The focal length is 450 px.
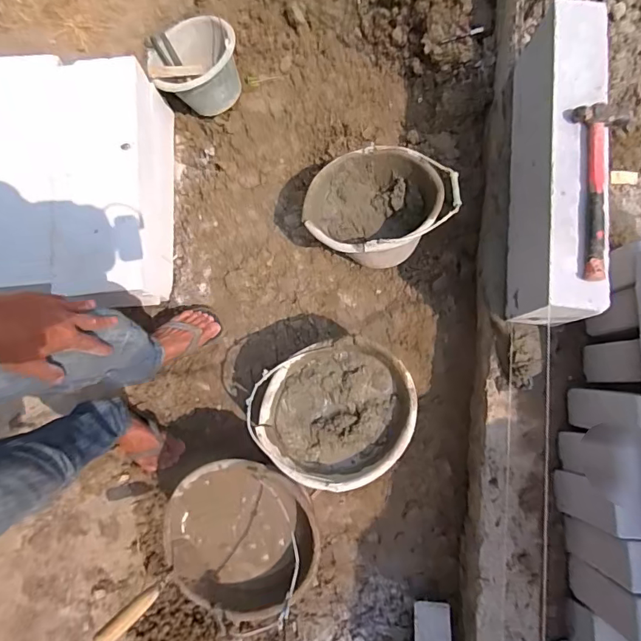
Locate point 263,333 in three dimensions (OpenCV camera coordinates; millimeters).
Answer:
(-136, 29, 1103)

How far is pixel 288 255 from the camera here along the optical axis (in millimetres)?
1137

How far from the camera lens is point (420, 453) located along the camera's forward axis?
101.8 centimetres

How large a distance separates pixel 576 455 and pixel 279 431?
0.55 metres

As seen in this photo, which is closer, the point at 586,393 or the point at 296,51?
the point at 586,393

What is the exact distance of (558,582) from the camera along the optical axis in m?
0.84

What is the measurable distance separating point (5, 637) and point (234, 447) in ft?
2.12

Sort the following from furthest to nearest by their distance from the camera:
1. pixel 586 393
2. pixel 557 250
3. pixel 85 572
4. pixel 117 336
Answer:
pixel 85 572, pixel 586 393, pixel 557 250, pixel 117 336

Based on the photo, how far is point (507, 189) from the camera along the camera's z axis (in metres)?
0.91

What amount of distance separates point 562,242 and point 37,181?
1.04 meters

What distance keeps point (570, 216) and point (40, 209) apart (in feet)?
3.37

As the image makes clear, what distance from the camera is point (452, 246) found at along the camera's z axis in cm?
107.2

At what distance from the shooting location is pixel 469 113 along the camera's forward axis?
1.07 metres

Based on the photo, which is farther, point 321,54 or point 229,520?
point 321,54

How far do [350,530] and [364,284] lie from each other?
0.55m

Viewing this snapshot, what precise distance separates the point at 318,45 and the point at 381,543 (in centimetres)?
125.5

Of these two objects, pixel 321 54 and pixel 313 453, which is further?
pixel 321 54

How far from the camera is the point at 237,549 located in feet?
2.98

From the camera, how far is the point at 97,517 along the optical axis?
3.738 feet

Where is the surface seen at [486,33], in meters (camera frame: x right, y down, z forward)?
(0.416, -0.718, 1.082)

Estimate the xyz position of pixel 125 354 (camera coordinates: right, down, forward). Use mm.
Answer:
(-290, 49, 689)

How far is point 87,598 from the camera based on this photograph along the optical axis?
3.664 ft

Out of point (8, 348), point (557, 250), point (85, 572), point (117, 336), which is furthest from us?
point (85, 572)
